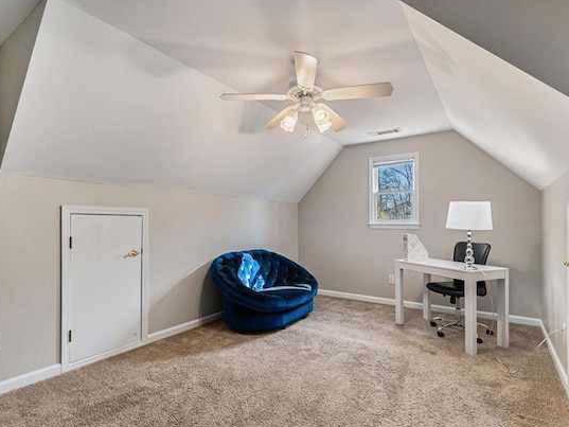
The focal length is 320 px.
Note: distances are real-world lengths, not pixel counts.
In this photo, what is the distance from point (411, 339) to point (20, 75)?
3855 millimetres

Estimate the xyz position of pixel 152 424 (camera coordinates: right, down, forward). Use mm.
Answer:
(-795, 1268, 1919)

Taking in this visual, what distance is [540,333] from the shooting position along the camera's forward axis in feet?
11.0

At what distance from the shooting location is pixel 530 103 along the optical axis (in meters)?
1.72

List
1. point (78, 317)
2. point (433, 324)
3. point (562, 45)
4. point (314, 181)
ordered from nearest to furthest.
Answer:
point (562, 45) < point (78, 317) < point (433, 324) < point (314, 181)

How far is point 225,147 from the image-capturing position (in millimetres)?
3477

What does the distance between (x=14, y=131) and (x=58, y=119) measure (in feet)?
0.90

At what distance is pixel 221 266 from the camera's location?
145 inches

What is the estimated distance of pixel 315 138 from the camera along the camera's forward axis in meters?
4.32

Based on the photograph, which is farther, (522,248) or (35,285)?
(522,248)

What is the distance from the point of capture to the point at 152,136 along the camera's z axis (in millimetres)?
2837

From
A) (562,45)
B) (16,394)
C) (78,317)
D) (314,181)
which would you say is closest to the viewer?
(562,45)

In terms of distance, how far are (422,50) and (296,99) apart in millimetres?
931

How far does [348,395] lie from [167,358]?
5.28ft

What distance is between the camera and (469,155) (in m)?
4.03

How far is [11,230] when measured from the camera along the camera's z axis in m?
2.33

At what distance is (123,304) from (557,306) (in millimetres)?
3798

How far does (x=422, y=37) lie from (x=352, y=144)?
2.98 meters

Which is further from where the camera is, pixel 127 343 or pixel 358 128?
pixel 358 128

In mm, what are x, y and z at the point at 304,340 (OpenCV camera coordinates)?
(208, 1300, 3246)

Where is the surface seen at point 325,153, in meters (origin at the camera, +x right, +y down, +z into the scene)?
(0.63, -0.91, 4.82)

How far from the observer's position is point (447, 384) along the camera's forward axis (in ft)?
7.71
